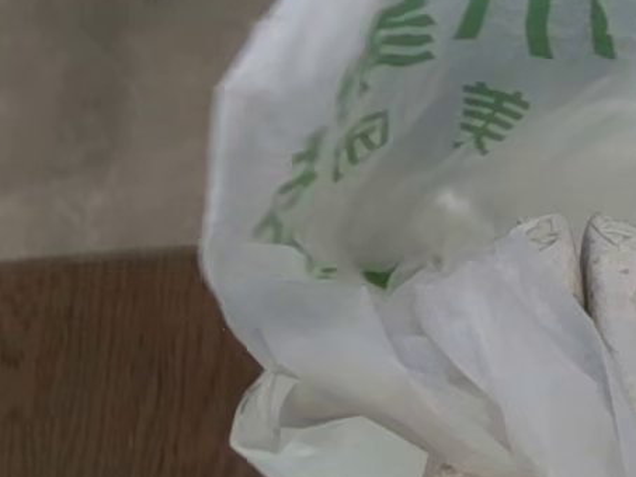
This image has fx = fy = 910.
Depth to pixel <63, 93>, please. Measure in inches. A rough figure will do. 33 in.
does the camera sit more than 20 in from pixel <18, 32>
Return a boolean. True
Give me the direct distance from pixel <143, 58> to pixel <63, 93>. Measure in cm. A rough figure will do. 7 cm.
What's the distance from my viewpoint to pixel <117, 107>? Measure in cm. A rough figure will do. 82 cm.
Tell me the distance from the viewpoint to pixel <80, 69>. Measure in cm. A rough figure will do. 85 cm.
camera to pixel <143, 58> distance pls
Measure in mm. 837 mm.
